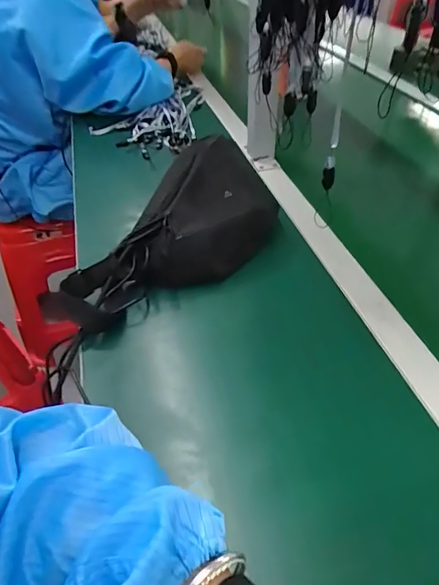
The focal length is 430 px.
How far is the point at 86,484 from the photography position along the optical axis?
25.5 cm

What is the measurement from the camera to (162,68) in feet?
3.594

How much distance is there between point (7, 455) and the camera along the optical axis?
0.264 m

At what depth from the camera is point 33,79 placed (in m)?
0.948

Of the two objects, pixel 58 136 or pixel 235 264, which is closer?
pixel 235 264

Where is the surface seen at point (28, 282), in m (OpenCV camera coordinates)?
(-0.566, -0.028, 1.276)

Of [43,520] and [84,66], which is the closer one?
[43,520]

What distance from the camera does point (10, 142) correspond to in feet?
3.228

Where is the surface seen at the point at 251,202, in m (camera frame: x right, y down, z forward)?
(0.040, -0.115, 0.550)

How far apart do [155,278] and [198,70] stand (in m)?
0.746

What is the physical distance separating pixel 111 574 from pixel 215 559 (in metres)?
0.057

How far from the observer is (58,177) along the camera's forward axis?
1029mm

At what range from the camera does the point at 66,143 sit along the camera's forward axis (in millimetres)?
1029

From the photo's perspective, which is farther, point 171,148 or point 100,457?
point 171,148

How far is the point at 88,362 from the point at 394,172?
103.3 centimetres

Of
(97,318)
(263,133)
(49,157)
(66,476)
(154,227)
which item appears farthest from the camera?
(49,157)

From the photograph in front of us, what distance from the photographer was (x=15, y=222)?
1.097 metres

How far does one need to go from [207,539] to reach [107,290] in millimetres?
289

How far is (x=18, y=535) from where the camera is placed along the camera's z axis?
24.5 cm

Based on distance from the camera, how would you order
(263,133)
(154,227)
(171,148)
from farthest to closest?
1. (171,148)
2. (263,133)
3. (154,227)

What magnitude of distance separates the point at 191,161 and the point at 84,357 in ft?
0.833

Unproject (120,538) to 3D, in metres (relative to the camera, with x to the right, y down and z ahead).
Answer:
(-0.055, 0.135, 0.236)

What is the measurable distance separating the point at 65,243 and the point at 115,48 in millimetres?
532
